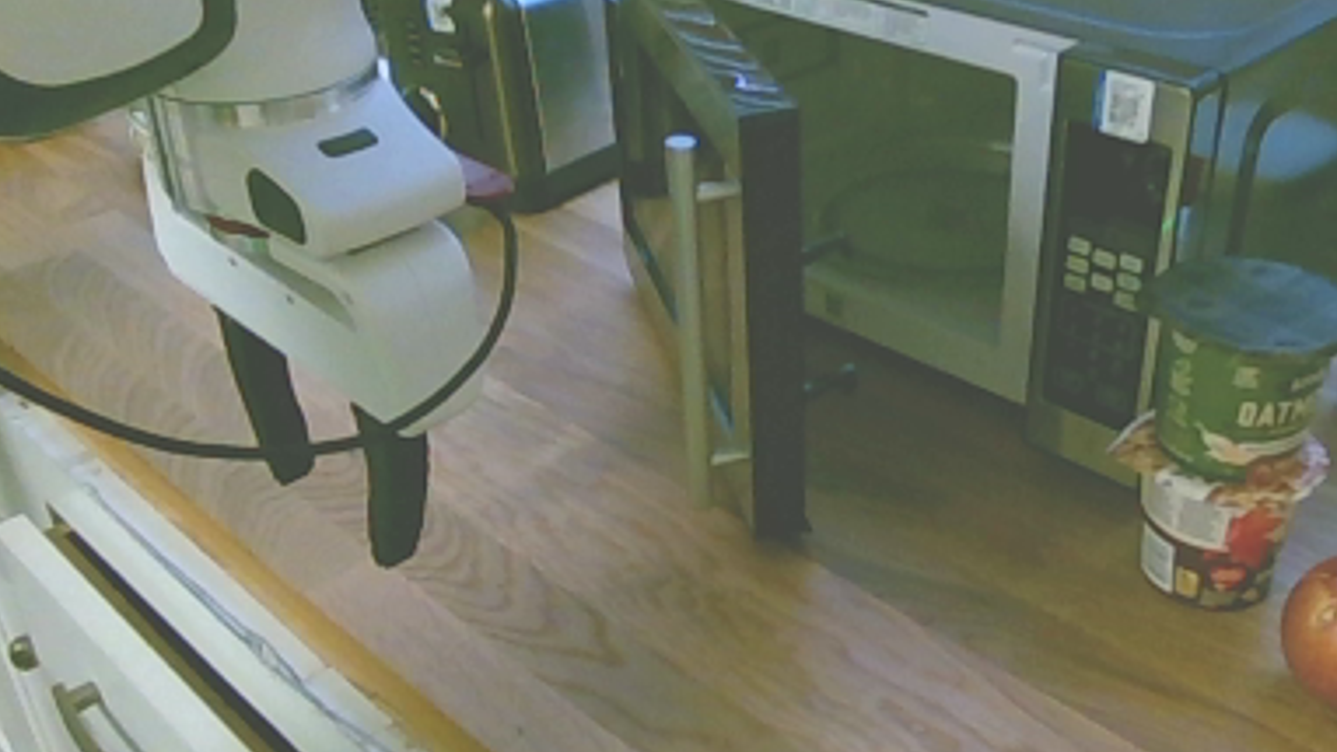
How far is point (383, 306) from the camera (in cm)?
49.5
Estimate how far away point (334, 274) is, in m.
0.494
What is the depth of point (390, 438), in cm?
56.3
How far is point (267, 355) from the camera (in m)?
0.622
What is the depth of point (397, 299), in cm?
49.8
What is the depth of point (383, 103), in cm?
52.8
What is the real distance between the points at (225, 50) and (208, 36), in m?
0.016
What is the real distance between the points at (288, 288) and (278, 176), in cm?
7.3
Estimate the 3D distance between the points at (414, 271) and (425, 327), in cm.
2.1
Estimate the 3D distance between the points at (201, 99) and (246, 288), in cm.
10.4
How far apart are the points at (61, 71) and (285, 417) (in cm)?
25.3
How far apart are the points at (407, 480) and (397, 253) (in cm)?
12.5
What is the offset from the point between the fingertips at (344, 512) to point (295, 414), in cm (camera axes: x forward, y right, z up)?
0.8, -2.6, 4.5
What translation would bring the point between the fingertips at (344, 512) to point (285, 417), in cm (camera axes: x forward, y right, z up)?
0.5, -2.9, 4.3
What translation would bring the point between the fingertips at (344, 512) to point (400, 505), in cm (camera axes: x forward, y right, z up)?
-4.6, 4.0, 0.9
